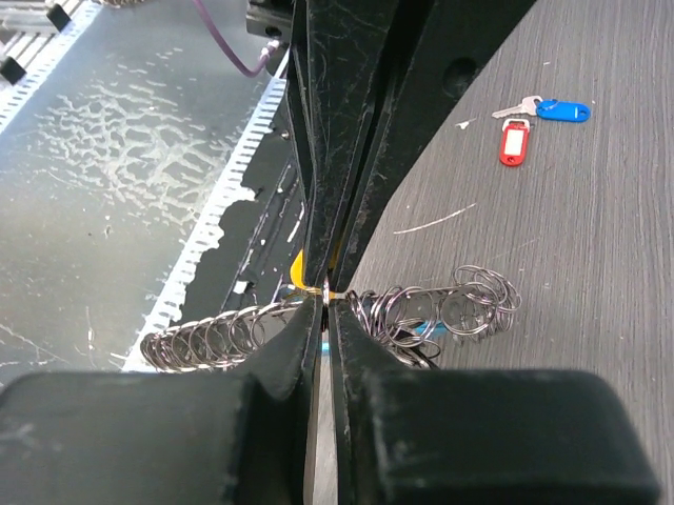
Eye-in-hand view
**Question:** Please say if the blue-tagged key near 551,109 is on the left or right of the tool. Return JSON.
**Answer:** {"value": "right"}

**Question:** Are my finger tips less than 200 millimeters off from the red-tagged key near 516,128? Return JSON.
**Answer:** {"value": false}

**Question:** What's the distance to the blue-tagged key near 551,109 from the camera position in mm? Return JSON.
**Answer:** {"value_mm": 408}

